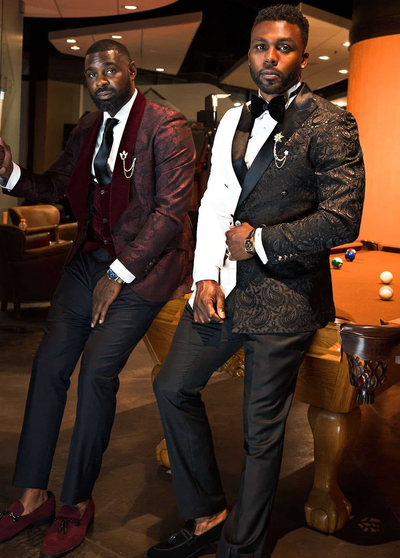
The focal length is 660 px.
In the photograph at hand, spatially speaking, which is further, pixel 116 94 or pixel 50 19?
pixel 50 19

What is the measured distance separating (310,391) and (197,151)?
9.15m

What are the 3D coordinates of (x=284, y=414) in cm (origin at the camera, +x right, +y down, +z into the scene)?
(26, 41, 201)

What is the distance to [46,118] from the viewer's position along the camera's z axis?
42.0 feet

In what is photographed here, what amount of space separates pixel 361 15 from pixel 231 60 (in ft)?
19.3

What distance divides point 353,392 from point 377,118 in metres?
5.58

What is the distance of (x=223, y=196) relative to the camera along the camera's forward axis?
7.10 ft

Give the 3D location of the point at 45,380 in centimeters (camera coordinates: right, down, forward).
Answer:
(-54, 35, 230)

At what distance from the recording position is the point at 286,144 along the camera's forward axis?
1967mm

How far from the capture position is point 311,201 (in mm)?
2031

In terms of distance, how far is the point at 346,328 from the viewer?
6.67 ft

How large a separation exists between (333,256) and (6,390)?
2141 mm

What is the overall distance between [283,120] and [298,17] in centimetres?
32

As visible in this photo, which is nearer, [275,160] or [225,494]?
[275,160]

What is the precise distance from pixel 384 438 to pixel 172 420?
70.2 inches

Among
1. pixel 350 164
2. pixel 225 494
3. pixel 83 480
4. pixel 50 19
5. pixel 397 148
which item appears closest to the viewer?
pixel 350 164

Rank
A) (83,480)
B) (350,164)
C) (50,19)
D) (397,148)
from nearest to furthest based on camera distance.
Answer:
(350,164)
(83,480)
(397,148)
(50,19)

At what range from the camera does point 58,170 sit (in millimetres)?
2648

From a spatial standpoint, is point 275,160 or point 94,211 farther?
point 94,211

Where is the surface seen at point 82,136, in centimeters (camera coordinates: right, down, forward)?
(-46, -56, 259)

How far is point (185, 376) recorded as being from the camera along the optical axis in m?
2.10

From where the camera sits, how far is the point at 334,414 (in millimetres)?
2364

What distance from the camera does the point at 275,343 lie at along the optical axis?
198cm
